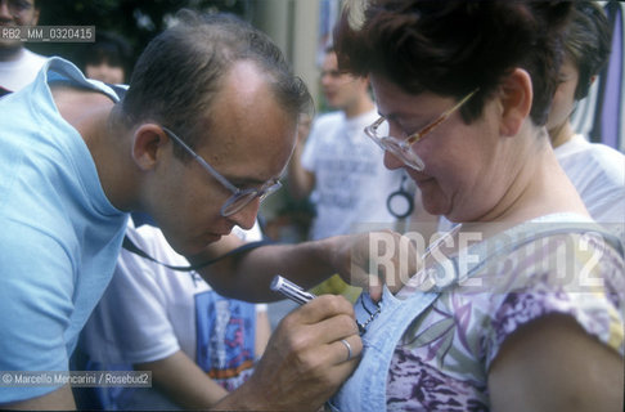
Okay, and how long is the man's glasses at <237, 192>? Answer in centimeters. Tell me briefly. At full length, the man's glasses at <237, 192> measures close to 14.0 centimeters.
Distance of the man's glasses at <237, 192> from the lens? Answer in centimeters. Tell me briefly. The distance between the lens and the man's glasses at <237, 192> is 93.7 centimeters.
